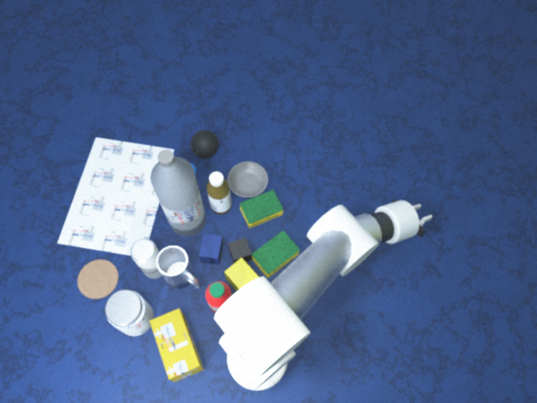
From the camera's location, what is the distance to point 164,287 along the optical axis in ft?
3.649

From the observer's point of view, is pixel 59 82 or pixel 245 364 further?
pixel 59 82

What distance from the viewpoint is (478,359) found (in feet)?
3.476

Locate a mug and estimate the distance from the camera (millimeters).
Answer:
(174,264), 1130 millimeters

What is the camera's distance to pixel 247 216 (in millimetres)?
1153

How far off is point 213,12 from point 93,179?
0.629 m

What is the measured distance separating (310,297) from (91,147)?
0.779 m

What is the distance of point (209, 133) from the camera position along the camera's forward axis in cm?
120.8

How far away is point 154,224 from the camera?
3.855 feet

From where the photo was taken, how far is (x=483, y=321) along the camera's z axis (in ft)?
3.589

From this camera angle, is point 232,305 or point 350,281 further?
point 350,281

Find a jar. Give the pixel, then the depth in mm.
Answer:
(128, 312), 971 mm

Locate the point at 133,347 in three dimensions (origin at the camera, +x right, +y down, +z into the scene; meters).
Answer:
(-0.294, 0.317, 1.057)

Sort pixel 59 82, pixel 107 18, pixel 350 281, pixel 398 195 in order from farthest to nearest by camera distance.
pixel 107 18 → pixel 59 82 → pixel 398 195 → pixel 350 281

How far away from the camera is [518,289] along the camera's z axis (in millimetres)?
1126

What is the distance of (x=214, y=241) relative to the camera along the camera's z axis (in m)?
1.109

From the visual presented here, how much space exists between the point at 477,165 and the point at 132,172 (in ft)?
2.915

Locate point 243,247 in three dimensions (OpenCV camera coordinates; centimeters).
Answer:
(-5.7, 10.5, 111.0)

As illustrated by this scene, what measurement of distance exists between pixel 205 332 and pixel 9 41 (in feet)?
3.349
